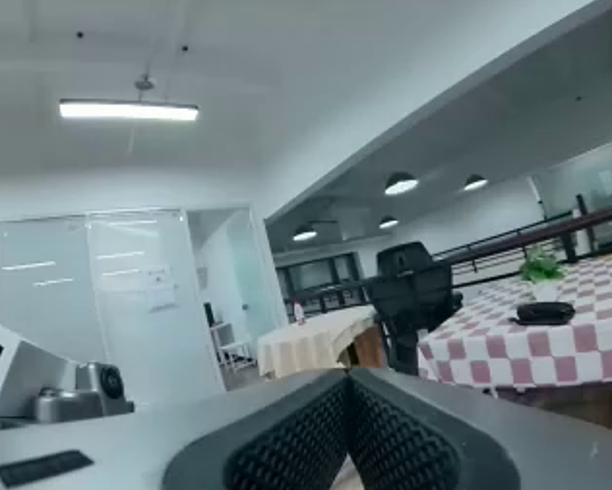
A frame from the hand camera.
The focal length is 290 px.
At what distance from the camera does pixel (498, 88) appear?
About 336.7 cm from the camera.
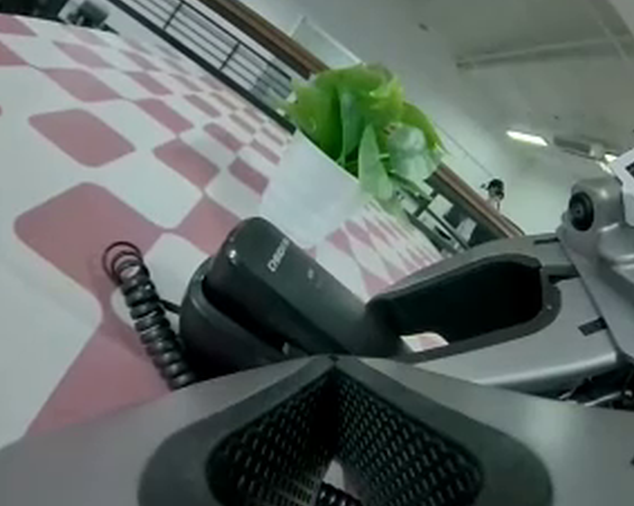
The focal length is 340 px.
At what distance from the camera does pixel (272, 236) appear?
About 15.5 cm from the camera.
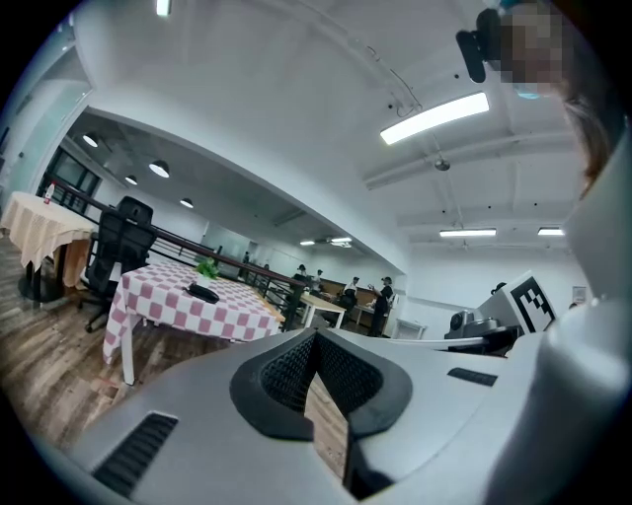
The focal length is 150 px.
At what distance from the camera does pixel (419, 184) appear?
About 246.6 cm from the camera.
